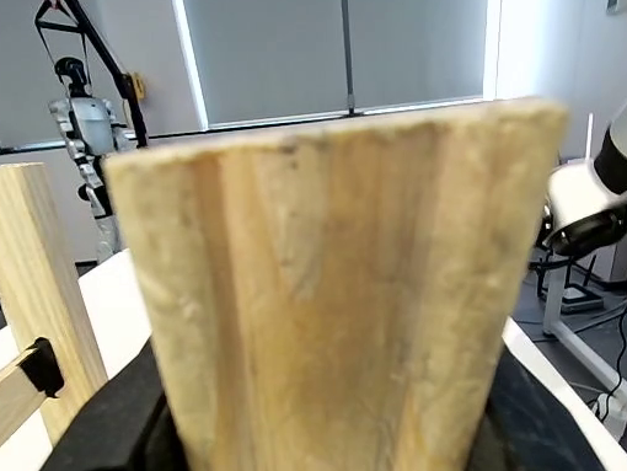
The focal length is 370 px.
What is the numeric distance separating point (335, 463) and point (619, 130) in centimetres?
37.8

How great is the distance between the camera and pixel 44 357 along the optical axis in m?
0.206

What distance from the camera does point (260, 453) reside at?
61 mm

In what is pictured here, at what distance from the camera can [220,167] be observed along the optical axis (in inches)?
2.02

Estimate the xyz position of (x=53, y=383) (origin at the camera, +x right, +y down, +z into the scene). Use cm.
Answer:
(-14.3, 8.2, 20.9)

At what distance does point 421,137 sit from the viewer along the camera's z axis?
4.9 cm

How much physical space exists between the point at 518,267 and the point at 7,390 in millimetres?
233

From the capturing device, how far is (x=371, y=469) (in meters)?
0.061

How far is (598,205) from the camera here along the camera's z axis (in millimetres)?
337

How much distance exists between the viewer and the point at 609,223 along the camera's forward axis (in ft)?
1.096

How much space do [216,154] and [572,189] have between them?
39.9 cm

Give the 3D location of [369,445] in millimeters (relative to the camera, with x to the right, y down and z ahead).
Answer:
(9, 36, 60)

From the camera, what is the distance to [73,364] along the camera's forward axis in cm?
21.7

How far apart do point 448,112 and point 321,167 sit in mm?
18

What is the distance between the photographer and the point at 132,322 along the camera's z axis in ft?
1.667

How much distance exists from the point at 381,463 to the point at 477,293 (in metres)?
0.034

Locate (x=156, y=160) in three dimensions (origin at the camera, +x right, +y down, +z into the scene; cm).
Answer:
(-2.0, -1.0, 5.1)
